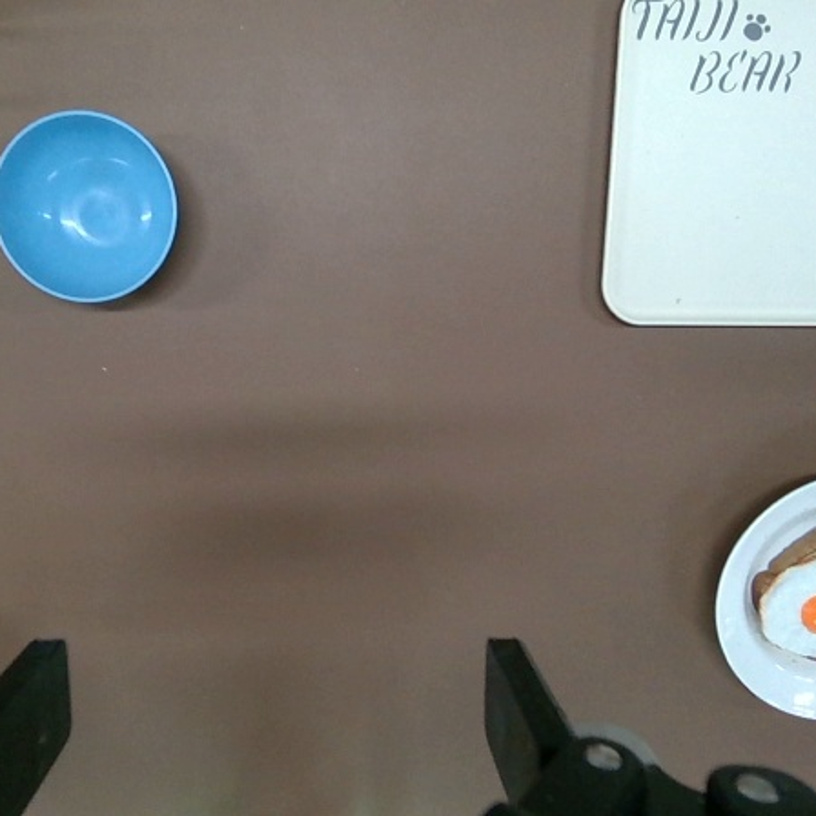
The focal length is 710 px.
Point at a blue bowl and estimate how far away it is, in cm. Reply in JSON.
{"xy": [82, 188], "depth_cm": 53.9}
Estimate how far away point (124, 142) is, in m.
0.516
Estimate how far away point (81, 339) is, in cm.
57.2
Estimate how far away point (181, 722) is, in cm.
63.2
